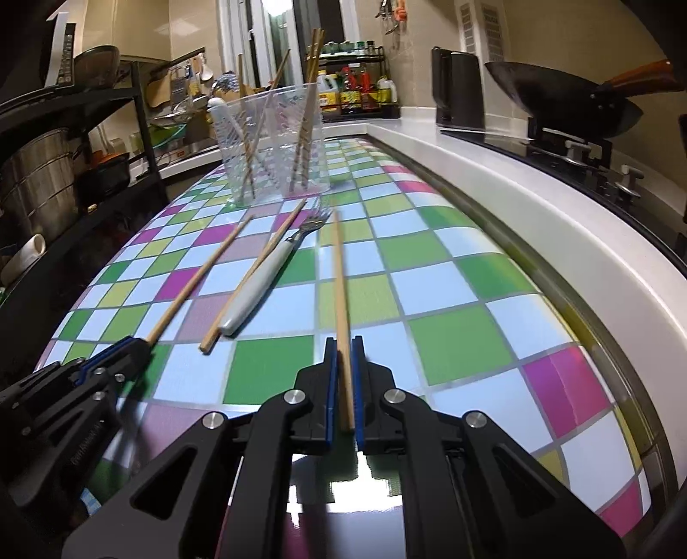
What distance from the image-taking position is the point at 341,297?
0.17 meters

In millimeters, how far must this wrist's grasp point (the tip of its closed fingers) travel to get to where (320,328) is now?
27

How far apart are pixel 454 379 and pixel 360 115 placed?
4.190ft

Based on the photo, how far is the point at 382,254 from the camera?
0.20m

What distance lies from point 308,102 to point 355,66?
1138 mm

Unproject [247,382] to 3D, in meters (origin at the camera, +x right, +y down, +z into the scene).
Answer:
(-0.049, 0.052, 0.123)

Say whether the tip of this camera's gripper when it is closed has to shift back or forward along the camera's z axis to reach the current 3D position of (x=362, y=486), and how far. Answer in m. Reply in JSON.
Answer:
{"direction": "back", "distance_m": 0.052}

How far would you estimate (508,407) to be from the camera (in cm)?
9.2

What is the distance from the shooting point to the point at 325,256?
21.0 cm

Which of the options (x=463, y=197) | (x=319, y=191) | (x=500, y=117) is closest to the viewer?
(x=463, y=197)

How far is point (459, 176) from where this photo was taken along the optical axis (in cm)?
25.8

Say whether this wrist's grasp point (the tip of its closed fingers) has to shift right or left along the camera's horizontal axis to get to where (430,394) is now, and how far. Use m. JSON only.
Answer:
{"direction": "right", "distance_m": 0.038}

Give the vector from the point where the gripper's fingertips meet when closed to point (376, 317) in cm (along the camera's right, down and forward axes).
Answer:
(1.8, -1.6, 2.1)

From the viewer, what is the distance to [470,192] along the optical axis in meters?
0.24

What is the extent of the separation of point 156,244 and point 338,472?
0.35m

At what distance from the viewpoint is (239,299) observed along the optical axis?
0.16 meters

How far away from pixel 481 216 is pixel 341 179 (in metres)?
0.23

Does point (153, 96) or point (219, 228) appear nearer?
point (219, 228)

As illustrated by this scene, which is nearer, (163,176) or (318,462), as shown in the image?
(318,462)

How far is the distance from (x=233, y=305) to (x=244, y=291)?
0.01 metres

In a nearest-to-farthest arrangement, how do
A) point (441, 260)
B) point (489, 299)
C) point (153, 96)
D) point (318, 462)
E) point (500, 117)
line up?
point (318, 462) → point (489, 299) → point (441, 260) → point (500, 117) → point (153, 96)

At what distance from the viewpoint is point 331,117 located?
1066 mm

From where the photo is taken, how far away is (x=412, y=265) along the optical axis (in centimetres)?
18.5

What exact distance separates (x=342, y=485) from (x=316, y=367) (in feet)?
0.16

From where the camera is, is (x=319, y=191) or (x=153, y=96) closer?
(x=319, y=191)

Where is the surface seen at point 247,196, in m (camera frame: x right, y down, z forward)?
(-0.135, -0.121, 0.343)

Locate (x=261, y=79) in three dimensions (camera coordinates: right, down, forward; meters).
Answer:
(-0.468, -1.165, 1.132)
